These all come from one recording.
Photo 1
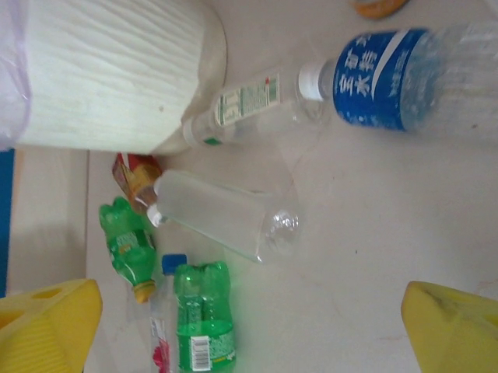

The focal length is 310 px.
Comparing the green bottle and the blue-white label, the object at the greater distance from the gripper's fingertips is the green bottle.
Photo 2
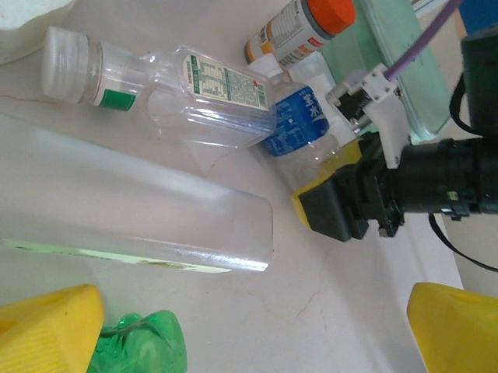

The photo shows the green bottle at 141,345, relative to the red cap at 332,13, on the left.
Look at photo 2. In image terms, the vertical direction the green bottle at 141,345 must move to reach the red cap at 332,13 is up.
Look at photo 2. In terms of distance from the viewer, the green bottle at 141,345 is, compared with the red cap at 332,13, closer.
